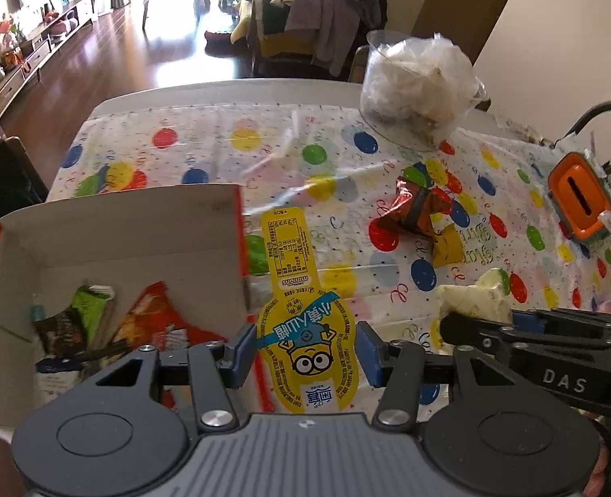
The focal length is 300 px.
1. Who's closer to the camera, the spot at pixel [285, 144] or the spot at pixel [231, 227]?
spot at pixel [231, 227]
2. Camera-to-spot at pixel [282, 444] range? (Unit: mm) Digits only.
50
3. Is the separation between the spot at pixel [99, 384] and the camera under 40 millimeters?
No
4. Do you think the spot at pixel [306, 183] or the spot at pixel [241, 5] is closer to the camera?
spot at pixel [306, 183]
